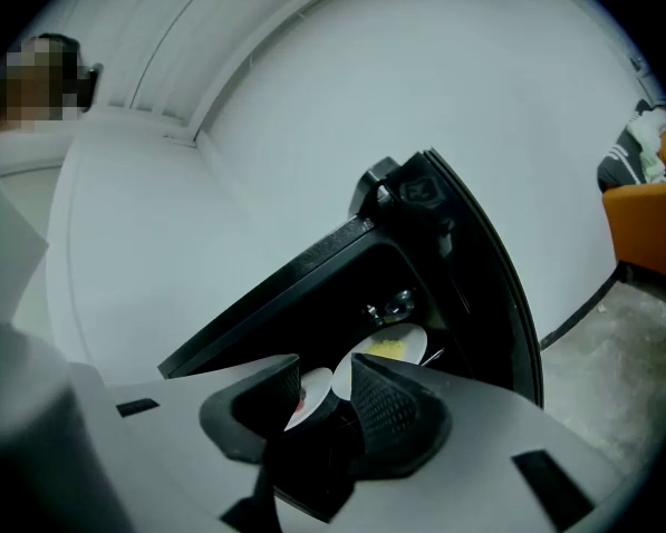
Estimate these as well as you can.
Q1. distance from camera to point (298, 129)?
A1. 76.8 cm.

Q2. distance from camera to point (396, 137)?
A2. 60.5 cm.

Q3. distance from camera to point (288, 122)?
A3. 78.1 cm.

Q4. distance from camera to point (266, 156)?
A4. 87.4 cm.

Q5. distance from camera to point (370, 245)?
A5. 15.3 cm.

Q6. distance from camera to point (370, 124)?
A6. 63.2 cm.

